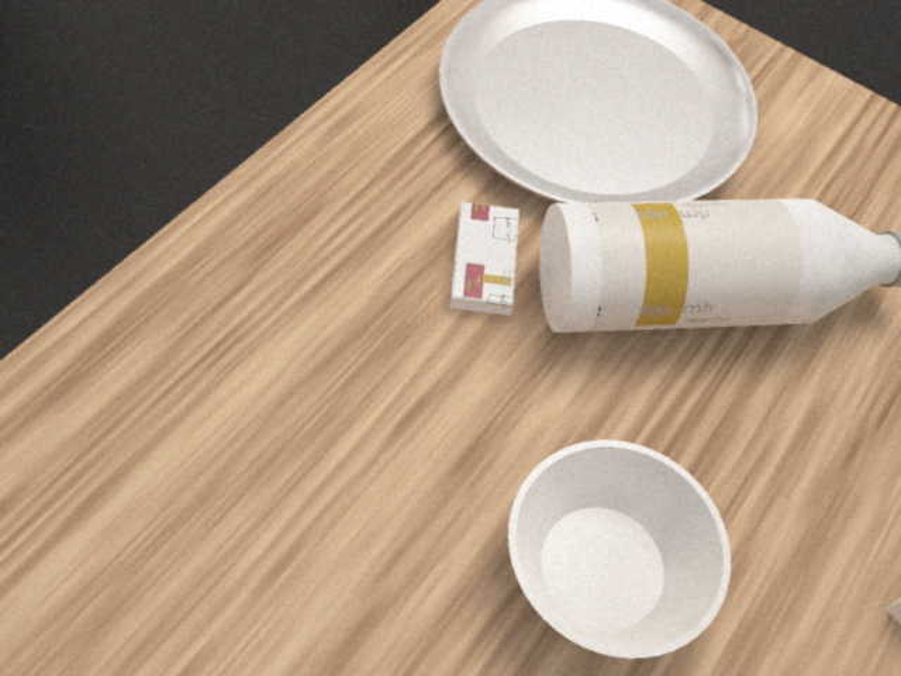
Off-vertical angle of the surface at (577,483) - 28°
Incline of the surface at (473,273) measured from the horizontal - 0°
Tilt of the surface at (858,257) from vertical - 49°
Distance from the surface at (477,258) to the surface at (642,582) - 19 cm
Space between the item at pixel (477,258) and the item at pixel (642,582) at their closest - 10 cm
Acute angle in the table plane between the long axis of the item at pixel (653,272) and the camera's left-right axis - 6°
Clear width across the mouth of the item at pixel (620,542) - 9 cm
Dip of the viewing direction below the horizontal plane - 58°
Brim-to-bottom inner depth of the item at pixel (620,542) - 3 cm
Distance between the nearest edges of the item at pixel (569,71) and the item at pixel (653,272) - 2 cm
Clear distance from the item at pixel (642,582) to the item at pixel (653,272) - 7 cm
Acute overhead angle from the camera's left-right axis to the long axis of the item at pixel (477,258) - 85°
